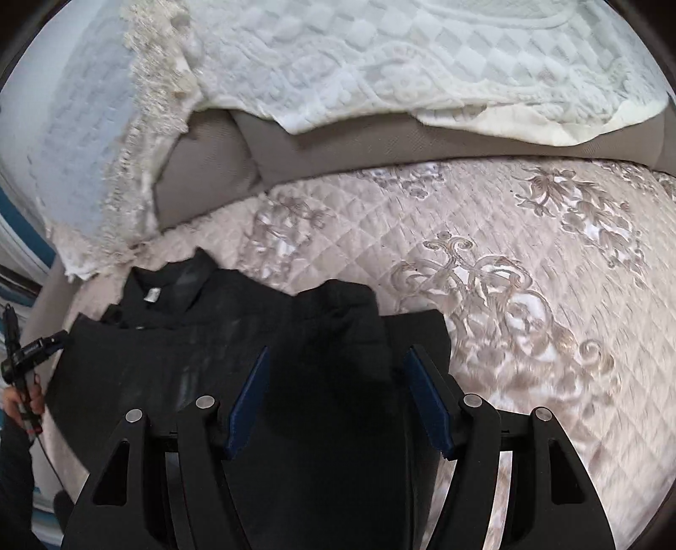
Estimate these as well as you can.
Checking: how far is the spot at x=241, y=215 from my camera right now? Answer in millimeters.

The spot at x=241, y=215 sits about 353 millimeters away.

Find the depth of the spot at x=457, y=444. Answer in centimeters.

It's about 5.7 centimeters away.

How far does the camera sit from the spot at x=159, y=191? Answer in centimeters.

It's roughly 30.7 centimeters from the lens.

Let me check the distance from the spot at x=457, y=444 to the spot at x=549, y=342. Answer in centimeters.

Best guess: 12.7 centimeters.

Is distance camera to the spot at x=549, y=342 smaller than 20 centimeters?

Yes.

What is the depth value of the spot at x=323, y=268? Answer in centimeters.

The camera is 22.8 centimeters from the spot at x=323, y=268.

